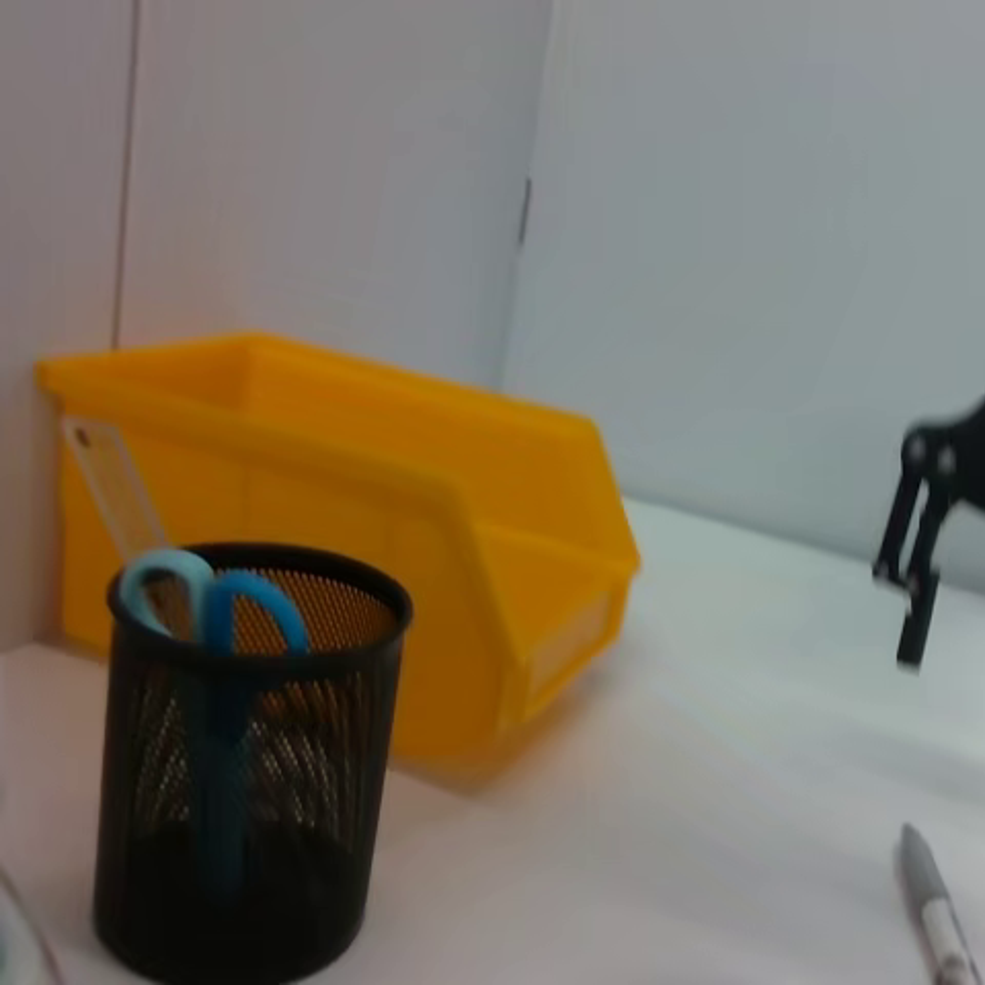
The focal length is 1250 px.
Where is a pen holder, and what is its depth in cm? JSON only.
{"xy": [249, 780], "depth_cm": 33.6}
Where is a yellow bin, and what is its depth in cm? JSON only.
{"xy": [475, 577], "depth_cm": 45.2}
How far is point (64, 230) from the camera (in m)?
0.49
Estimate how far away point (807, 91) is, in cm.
81.5
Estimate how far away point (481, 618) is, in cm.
45.7
